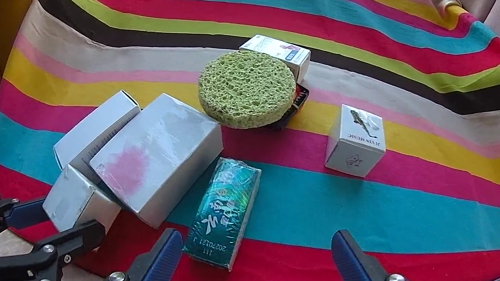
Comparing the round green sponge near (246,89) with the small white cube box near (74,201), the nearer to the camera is the small white cube box.
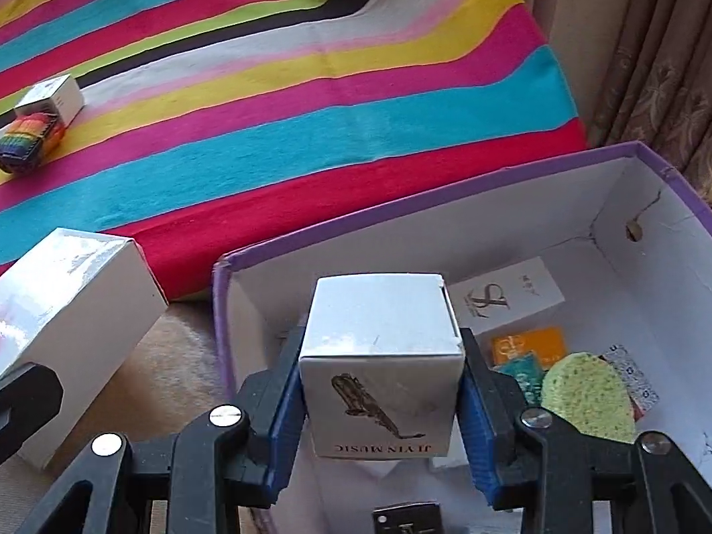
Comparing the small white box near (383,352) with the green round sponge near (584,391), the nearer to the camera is the small white box.
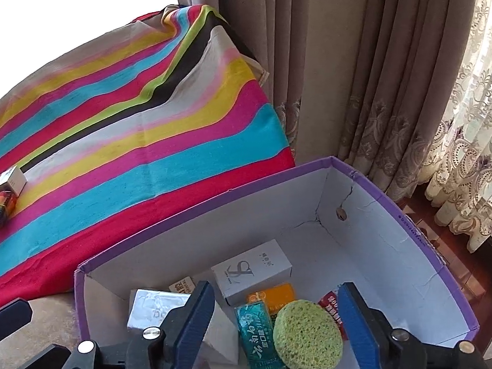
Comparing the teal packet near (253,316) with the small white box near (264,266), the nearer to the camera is the teal packet.
